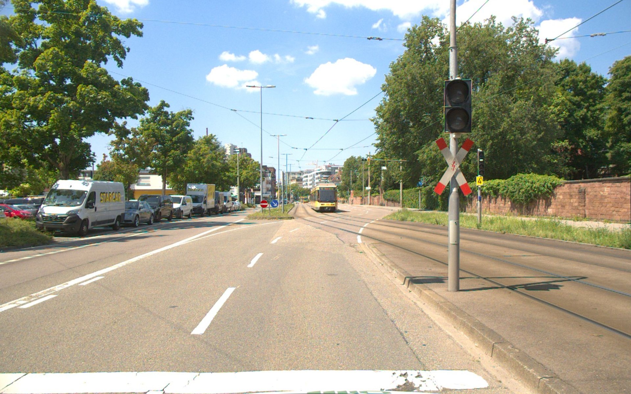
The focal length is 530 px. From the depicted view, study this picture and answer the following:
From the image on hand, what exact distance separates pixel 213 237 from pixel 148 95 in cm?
1518

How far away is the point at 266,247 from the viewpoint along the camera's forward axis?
16365mm

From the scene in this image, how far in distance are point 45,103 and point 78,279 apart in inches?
668

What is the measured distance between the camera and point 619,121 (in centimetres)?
7701

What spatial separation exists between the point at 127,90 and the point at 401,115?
32.4 meters

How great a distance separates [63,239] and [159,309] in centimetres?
1772

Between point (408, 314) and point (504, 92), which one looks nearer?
point (408, 314)

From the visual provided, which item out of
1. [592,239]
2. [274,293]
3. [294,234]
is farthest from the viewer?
[294,234]

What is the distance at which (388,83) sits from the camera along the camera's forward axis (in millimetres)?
52988

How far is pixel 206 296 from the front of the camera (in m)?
8.24

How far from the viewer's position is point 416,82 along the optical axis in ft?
160

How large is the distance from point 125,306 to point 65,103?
20.3 meters

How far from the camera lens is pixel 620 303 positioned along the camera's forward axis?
6969 mm

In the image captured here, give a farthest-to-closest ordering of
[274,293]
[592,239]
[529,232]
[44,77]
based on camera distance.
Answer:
[44,77]
[529,232]
[592,239]
[274,293]

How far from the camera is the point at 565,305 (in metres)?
6.91

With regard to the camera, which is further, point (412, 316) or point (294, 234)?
point (294, 234)

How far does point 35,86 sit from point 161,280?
22961 millimetres

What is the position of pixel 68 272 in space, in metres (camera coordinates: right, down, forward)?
(-5.35, 1.59, 11.28)

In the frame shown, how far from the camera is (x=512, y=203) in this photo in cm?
3662

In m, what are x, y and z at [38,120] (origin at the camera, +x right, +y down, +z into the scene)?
(-14.90, -3.71, 28.06)

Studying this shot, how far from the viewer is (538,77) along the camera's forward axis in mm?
49401

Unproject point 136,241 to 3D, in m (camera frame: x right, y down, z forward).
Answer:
(-6.83, 1.69, 19.69)
